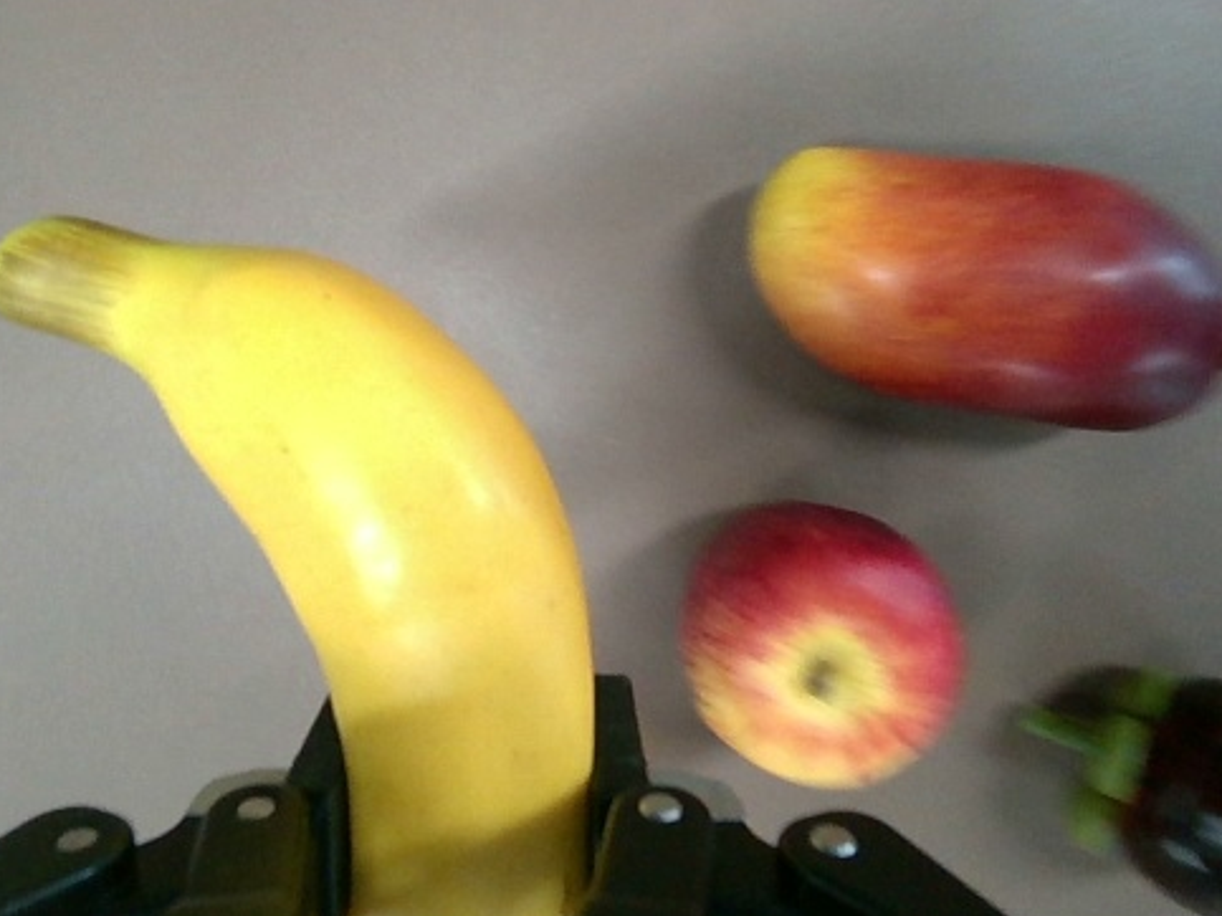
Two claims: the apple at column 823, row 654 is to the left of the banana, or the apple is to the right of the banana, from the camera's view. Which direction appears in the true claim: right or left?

Right.

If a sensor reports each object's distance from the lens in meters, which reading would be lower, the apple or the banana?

The banana.

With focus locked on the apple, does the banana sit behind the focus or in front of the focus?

In front of the focus.

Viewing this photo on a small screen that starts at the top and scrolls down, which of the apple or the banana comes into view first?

The banana.

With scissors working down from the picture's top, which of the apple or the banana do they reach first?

The banana.

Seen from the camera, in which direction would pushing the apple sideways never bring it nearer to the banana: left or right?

Right.

